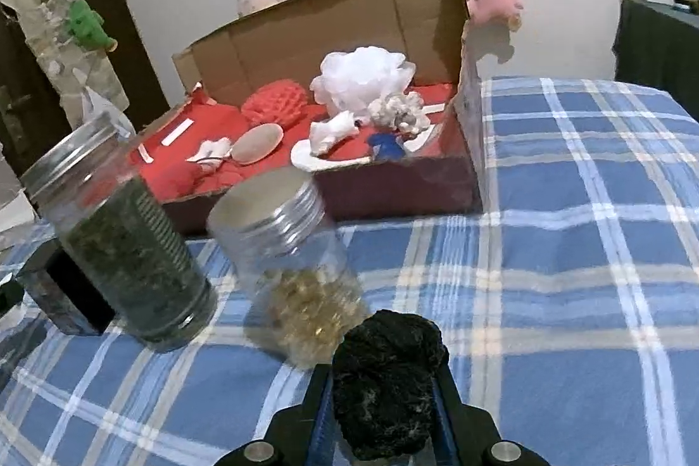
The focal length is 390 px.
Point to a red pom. (275, 103)
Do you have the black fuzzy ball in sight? Yep
